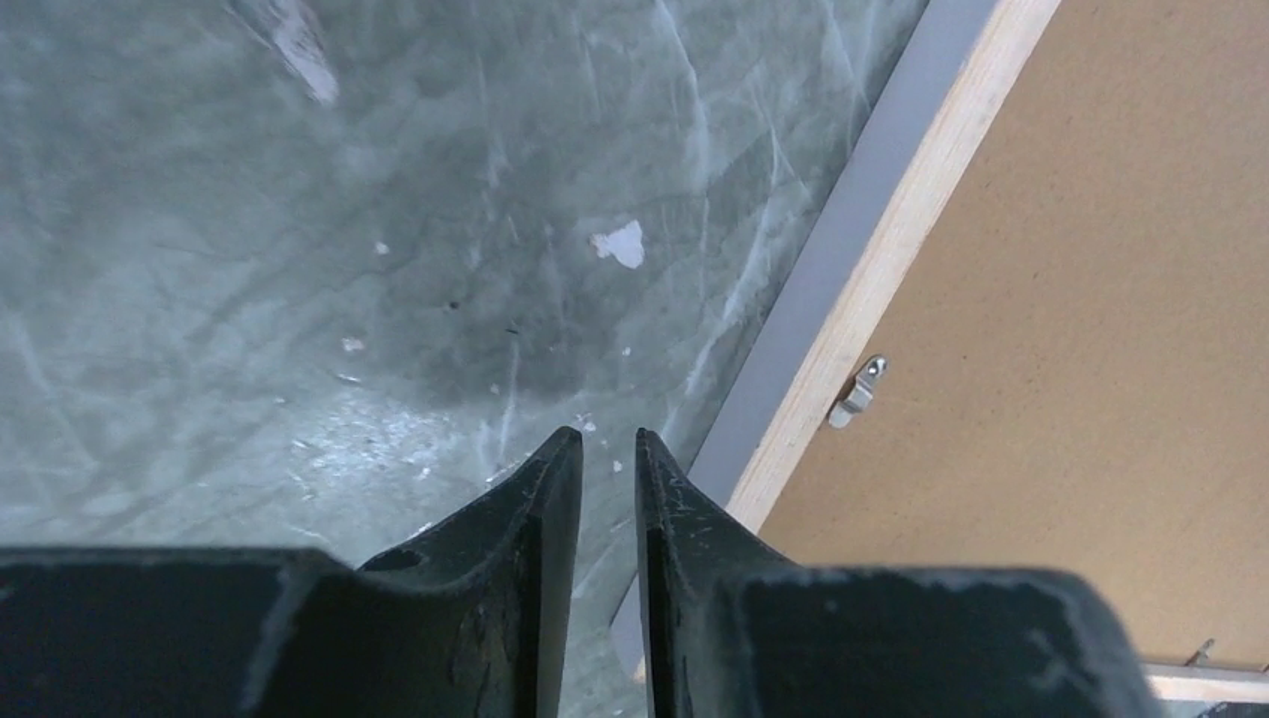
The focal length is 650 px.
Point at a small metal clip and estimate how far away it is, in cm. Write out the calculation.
Pixel: (852, 404)
Endpoints: (837, 426), (883, 357)
Size in pixels = sqrt((883 - 837)^2 + (426 - 357)^2) = 83 px
Physical size ≈ 2.3 cm
Distance from the camera = focal length * physical size / size in pixels = 650 * 2.3 / 83 = 18.0 cm
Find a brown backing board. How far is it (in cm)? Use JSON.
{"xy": [1055, 445], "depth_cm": 21.8}
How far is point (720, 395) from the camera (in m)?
0.177
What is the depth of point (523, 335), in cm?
15.2
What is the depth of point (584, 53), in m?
0.129
